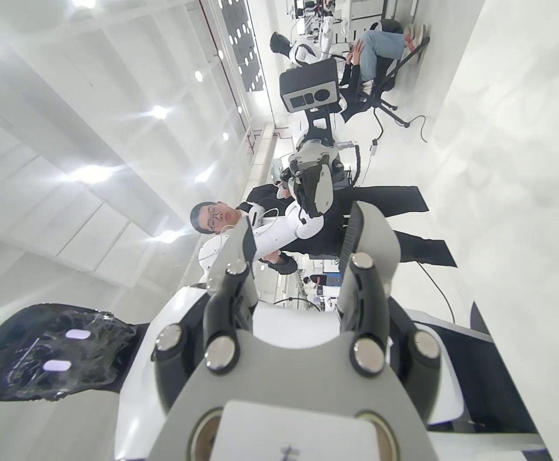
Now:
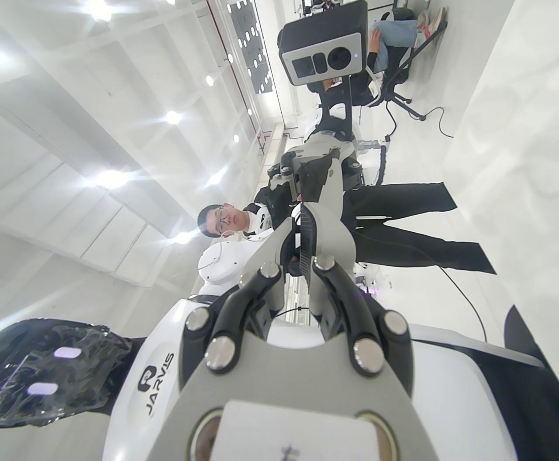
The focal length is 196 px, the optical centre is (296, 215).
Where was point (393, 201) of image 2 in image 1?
[377, 202]
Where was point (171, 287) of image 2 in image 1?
[155, 287]
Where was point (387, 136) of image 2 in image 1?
[374, 140]
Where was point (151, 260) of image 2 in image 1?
[134, 259]
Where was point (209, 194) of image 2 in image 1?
[196, 191]
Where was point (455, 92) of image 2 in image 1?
[434, 103]
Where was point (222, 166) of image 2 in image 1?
[211, 164]
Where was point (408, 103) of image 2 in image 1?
[394, 110]
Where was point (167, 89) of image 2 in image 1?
[153, 82]
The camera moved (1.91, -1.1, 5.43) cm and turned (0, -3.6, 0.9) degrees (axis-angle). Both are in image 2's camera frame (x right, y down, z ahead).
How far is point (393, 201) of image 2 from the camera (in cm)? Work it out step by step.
In image 1: (377, 202)
Lens distortion: small
Corrected for the turn = (377, 202) rotated by (0, 3.6, -0.9) degrees = (392, 200)
Disparity in x = 392 - 393 = -1 px, too small to triangulate
Depth ~ 87.1 cm
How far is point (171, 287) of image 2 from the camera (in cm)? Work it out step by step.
In image 1: (155, 287)
Lens distortion: small
Corrected for the turn = (155, 287) rotated by (0, 3.6, -0.9) degrees = (174, 286)
Disparity in x = 174 - 171 = 3 px, too small to triangulate
Depth ~ 388.4 cm
